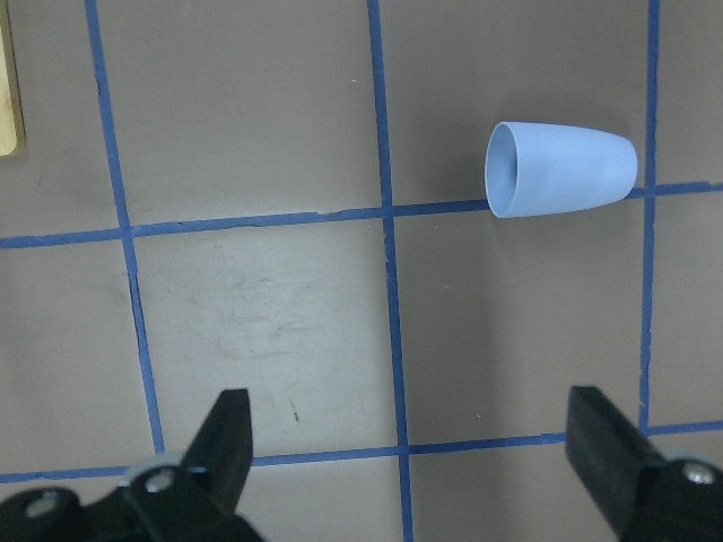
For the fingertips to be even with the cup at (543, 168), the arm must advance 26.5 cm.
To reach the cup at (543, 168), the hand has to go right.
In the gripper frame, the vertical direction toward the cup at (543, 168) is up.
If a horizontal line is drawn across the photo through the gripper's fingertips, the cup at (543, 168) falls above it.
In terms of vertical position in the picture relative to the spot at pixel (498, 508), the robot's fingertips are further up.
